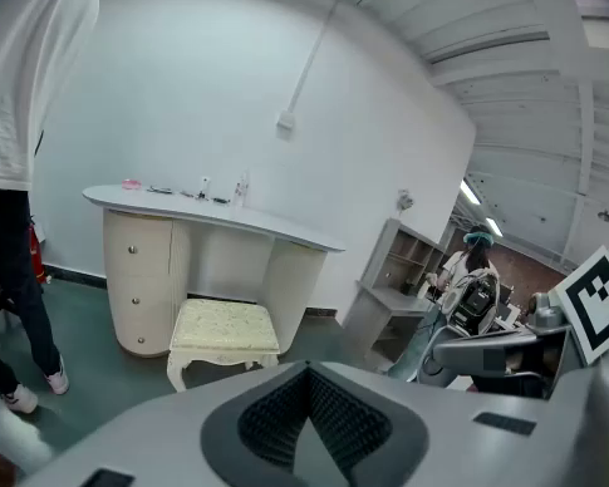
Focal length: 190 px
| closer to camera (the stool at <226, 328> vs the spot at pixel <382, 310>) | the stool at <226, 328> |
| range delta the spot at pixel <347, 236> minus the spot at pixel <288, 212> | 20.5 cm |
| nearer to lens (the spot at pixel <256, 279> / the spot at pixel <200, 244>) | the spot at pixel <200, 244> |
| the spot at pixel <211, 230> camera range | 106.7 cm |
| the spot at pixel <285, 186> camera depth | 114.8 cm |
| spatial distance the stool at <226, 328> to the spot at pixel <256, 279> | 70.8 cm |
| Euclidean the spot at pixel <288, 212>–the spot at pixel <200, 244> | 57.4 cm |
